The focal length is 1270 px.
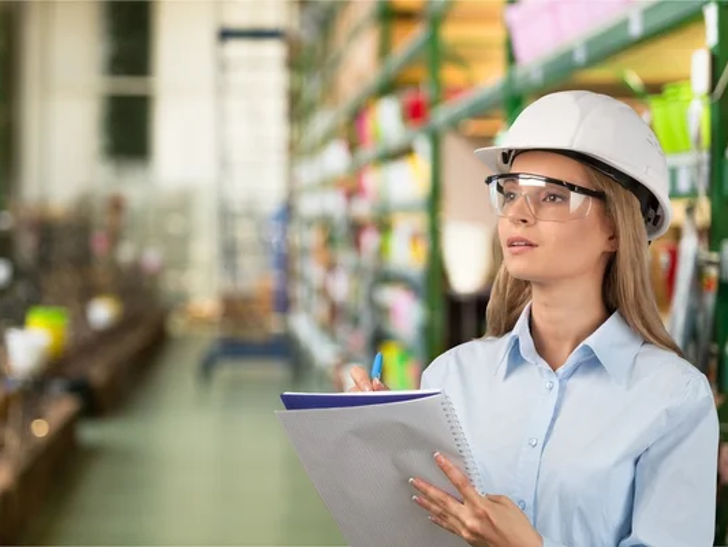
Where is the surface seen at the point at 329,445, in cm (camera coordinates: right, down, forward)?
(-5, 26, 191)

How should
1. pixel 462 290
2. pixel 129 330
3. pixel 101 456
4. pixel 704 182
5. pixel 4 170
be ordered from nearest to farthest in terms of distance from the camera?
pixel 704 182
pixel 462 290
pixel 101 456
pixel 129 330
pixel 4 170

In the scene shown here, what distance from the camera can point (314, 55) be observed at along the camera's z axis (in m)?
14.8

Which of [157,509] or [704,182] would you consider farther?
[157,509]

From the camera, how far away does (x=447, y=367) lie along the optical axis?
215 centimetres

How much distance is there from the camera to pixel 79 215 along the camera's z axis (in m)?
15.7

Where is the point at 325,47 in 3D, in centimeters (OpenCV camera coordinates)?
(-40, -239, 1339)

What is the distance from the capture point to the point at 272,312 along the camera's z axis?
53.5ft

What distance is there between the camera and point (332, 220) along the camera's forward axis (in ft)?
39.0

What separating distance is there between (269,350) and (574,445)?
35.5ft

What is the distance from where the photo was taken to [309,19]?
13377 mm

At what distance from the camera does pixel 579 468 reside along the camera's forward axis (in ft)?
6.21

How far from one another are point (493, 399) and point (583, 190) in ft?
1.24

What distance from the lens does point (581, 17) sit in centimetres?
371

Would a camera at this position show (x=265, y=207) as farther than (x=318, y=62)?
Yes

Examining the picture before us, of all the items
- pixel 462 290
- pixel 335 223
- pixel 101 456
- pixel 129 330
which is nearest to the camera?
pixel 462 290

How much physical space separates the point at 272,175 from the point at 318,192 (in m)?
6.29

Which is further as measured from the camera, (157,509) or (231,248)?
(231,248)

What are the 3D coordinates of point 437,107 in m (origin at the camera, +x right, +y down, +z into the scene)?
(0.37, -0.83, 6.33)

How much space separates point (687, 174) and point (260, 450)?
5.79m

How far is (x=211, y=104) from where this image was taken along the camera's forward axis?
1938 centimetres

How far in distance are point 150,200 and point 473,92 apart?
14.5 metres

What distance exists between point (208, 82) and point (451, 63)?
12871 millimetres
